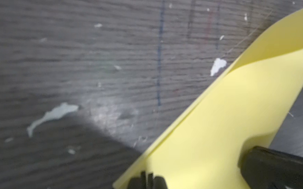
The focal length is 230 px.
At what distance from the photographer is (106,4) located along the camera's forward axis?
0.072 metres

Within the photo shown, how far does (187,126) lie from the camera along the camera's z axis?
109 millimetres

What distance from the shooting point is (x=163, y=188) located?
0.090 meters

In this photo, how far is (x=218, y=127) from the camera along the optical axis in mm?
121

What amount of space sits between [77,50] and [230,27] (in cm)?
7.4

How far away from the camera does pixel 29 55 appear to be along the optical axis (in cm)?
6.4

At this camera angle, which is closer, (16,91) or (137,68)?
(16,91)

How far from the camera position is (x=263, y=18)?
0.120 metres

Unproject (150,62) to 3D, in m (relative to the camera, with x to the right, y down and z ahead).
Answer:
(0.000, -0.012, 0.088)

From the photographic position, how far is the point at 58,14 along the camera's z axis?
64 mm

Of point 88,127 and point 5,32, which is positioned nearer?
point 5,32

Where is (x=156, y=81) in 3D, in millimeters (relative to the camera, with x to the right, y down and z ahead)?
(2, -5, 93)

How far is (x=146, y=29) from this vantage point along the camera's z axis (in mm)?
83

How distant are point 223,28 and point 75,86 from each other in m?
0.071

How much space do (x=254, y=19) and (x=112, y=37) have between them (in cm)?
7.9

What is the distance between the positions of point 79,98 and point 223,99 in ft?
0.237

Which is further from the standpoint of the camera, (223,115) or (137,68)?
(223,115)
